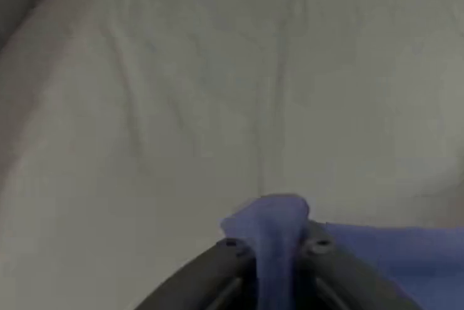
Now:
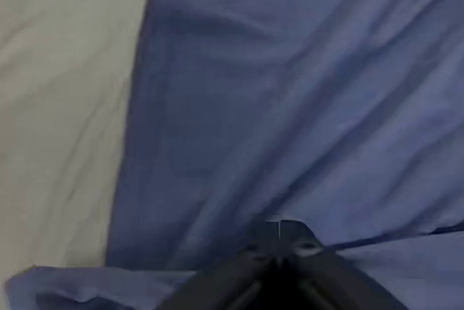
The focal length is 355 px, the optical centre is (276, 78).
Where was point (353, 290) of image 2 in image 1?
on the gripper
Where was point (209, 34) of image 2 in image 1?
out of view
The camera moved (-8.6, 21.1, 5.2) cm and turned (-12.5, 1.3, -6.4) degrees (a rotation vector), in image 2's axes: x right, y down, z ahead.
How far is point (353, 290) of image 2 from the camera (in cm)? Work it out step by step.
Same point in image 1: it moves with the camera, so can't triangulate
Estimated depth ≈ 7.0 cm
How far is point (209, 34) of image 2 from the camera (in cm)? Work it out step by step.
Same point in image 1: out of view, so can't triangulate
Estimated depth ≈ 23.4 cm
